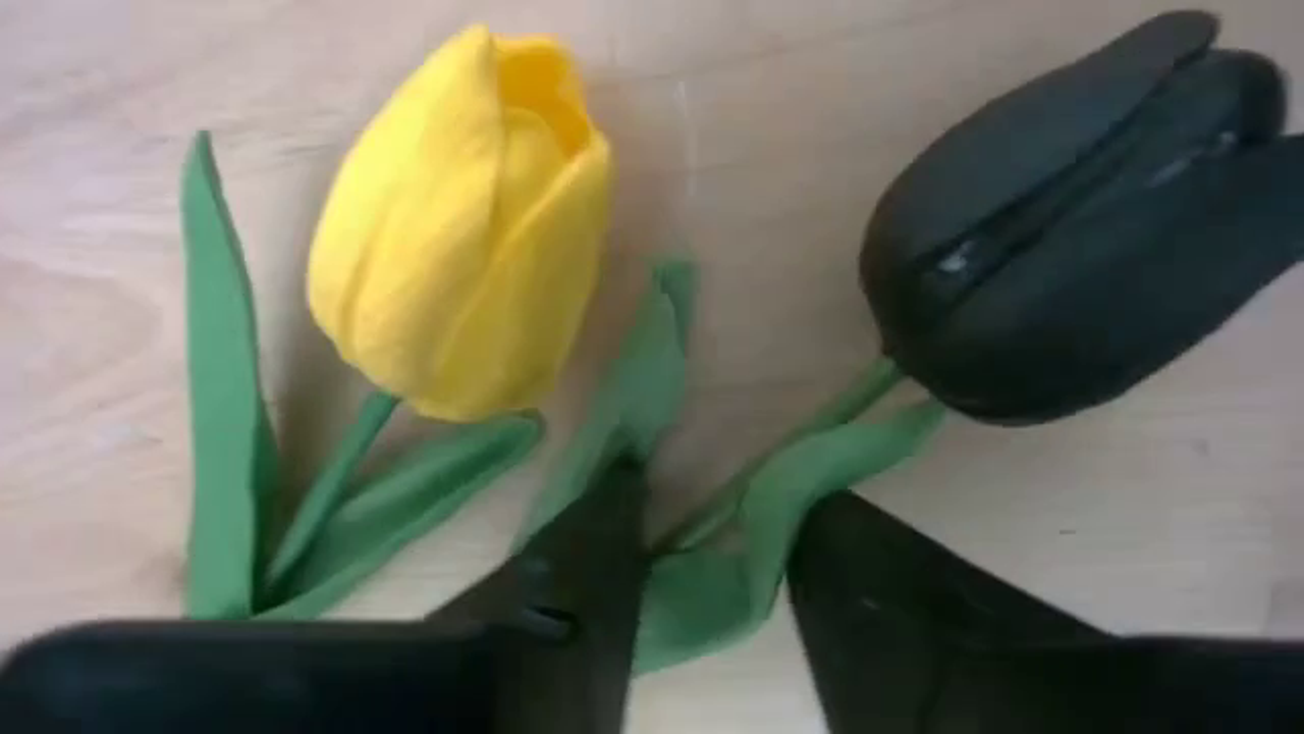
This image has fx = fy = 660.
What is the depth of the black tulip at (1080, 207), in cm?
6.6
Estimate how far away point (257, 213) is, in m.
0.095
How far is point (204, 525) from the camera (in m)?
0.098
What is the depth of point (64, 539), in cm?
12.1
